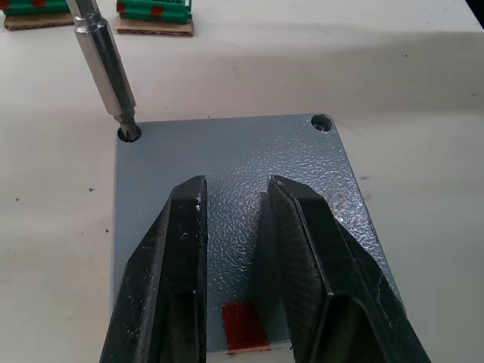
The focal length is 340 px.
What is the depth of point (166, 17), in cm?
21.9
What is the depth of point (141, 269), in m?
0.07
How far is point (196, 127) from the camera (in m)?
0.12
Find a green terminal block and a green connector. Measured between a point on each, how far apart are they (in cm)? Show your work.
Green terminal block: at (133, 5), depth ≈ 21.5 cm
Green connector: at (18, 1), depth ≈ 20.8 cm
Offset across the image ≈ 6.9 cm
Depth offset = 21.5 - 20.8 = 0.7 cm
Distance = sqrt(offset across the image^2 + depth offset^2) = sqrt(6.9^2 + 0.7^2) = 6.9 cm
